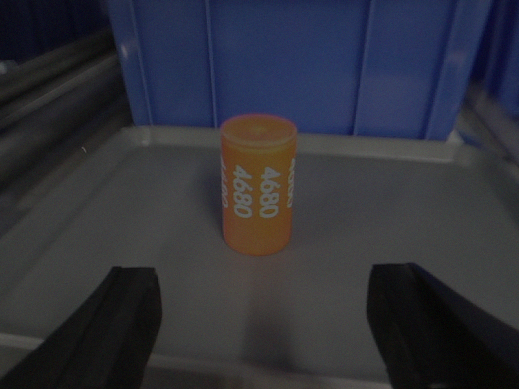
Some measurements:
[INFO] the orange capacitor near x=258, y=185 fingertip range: 117 millimetres
